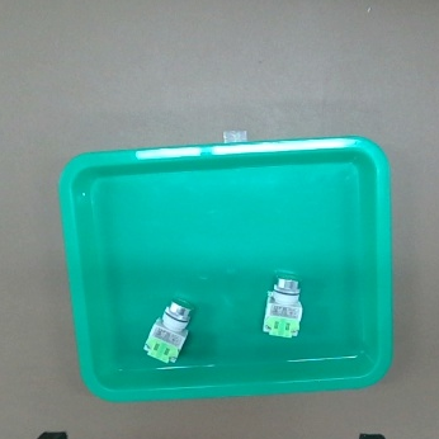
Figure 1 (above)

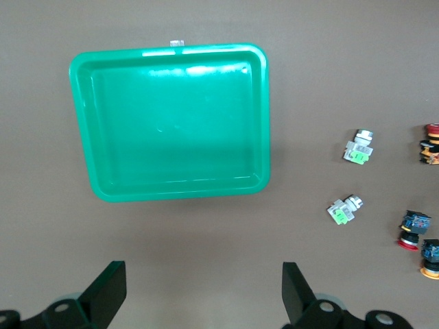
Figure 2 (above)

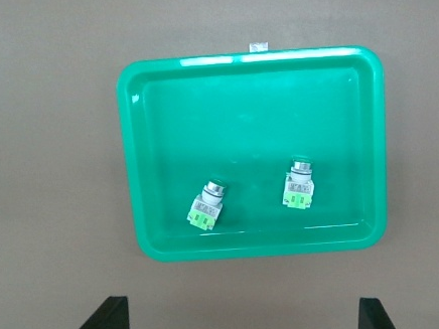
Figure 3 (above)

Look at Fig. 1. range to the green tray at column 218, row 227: 0.529 meters
